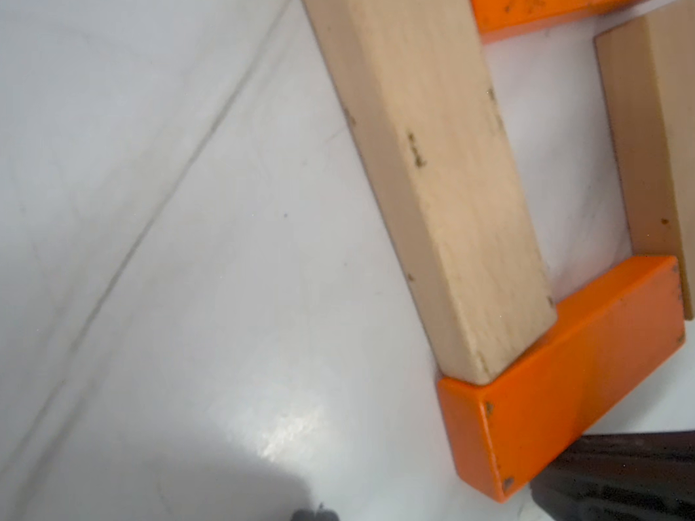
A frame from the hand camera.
Query: How far is pixel (444, 416) located from pixel (143, 89)? [inches] Roughly is fine.
Result: 4 in.
Query: Taking pixel (143, 89) as the closer one, how much farther is pixel (559, 468)? [inches] Roughly is fine.
Result: 2 in.
Query: From the camera's point of view, which is nearer: pixel (444, 416) or pixel (176, 167)?
Result: Pixel (176, 167).
Query: I'm wondering how far pixel (112, 72) is from pixel (342, 365). [inches] Roughly is fine.
Result: 3 in.
Query: Which of these two is further from the camera: pixel (112, 72), pixel (422, 507)?
Result: Pixel (422, 507).
